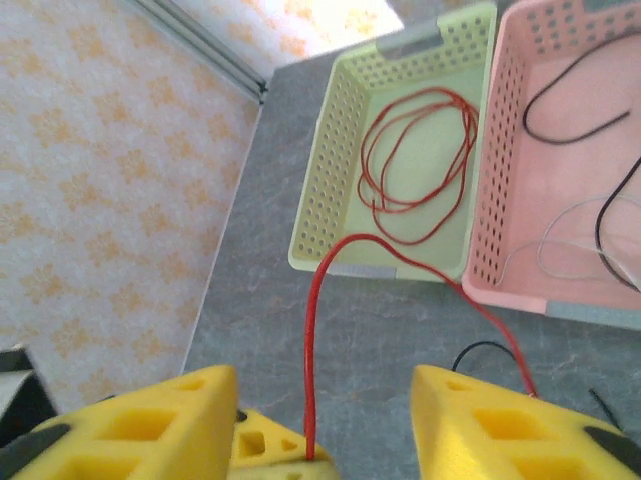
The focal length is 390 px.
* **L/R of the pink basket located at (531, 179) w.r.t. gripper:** Right
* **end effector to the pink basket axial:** 31.2 centimetres
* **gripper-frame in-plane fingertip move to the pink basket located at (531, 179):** 20.9 centimetres to the right, 4.8 centimetres down
